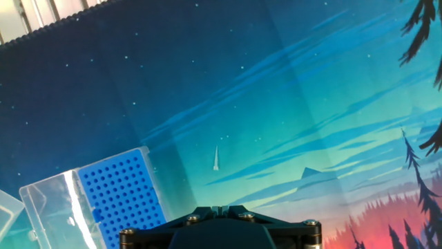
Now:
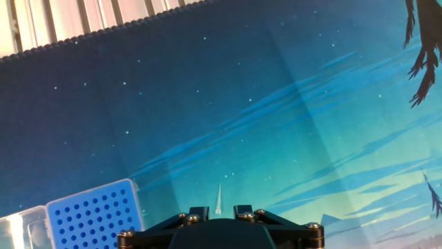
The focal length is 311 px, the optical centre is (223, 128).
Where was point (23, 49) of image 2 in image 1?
[32, 28]
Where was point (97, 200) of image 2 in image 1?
[116, 166]
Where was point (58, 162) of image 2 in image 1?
[80, 132]
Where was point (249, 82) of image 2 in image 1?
[241, 49]
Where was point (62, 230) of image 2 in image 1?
[92, 189]
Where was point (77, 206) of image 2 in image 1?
[100, 171]
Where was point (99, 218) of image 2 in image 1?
[119, 180]
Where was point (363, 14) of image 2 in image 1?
out of view
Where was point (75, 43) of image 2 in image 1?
[77, 20]
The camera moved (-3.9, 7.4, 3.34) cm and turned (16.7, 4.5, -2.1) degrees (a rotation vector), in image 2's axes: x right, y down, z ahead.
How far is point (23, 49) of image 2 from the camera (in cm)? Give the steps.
Match in image 1: (32, 28)
Lens distortion: small
Without the rotation = (32, 28) rotated by (-16.7, -4.5, 2.1) degrees = (10, 112)
Parallax in y = 112 - 49 = 63 px
Pixels from centre = 112 - 128 = -16 px
Depth = (focal length * move down - pixels from centre * move ahead) / parallax = (311 * 7.4 - (-16) * 3.34) / 63 = (2301.4 - (-53.44)) / 63 = 2354.84 / 63 = 37.4 cm
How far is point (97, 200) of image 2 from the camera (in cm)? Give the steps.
Match in image 1: (116, 166)
Lens distortion: small
Without the rotation = (116, 166) rotated by (-16.7, -4.5, 2.1) degrees = (74, 262)
Parallax in y = 262 - 200 = 62 px
Pixels from centre = 262 - 128 = 134 px
Depth = (focal length * move down - pixels from centre * move ahead) / parallax = (311 * 7.4 - 134 * 3.34) / 62 = (2301.4 - 447.56) / 62 = 1853.84 / 62 = 29.9 cm
